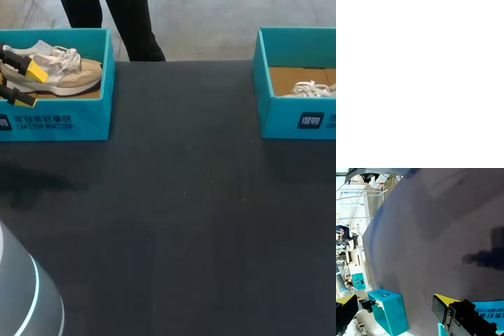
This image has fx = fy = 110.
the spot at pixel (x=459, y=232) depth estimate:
33cm
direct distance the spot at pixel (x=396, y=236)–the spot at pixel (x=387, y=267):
26cm
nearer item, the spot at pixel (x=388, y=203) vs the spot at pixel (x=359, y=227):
The spot at pixel (x=388, y=203)
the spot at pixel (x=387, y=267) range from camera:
73cm
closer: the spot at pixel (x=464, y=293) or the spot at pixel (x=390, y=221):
The spot at pixel (x=464, y=293)
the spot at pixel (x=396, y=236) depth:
60cm
